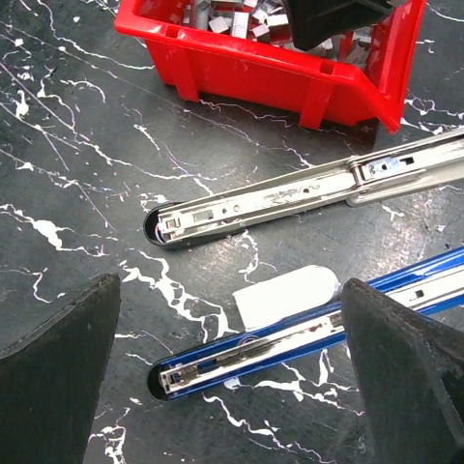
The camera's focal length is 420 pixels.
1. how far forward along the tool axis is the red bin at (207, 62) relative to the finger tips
about 0.164 m
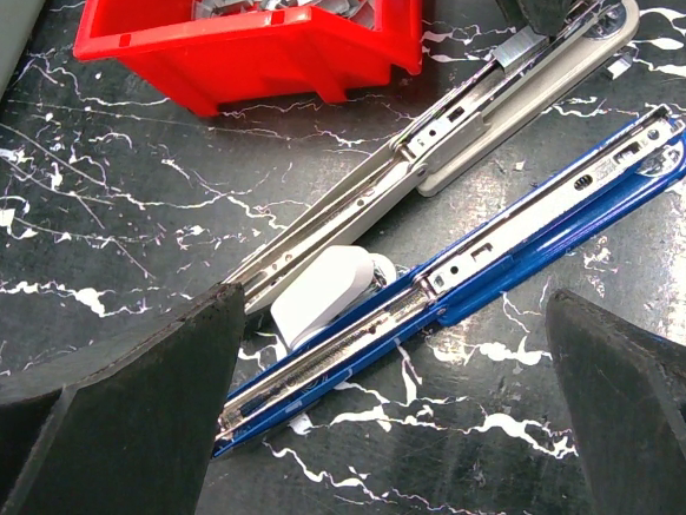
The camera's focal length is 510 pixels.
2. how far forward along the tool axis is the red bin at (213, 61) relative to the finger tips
about 0.170 m
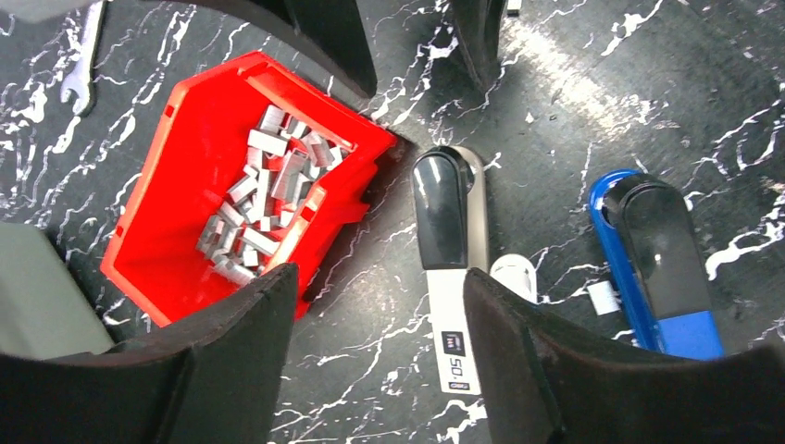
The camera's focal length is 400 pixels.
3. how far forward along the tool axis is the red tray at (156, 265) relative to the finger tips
about 0.080 m
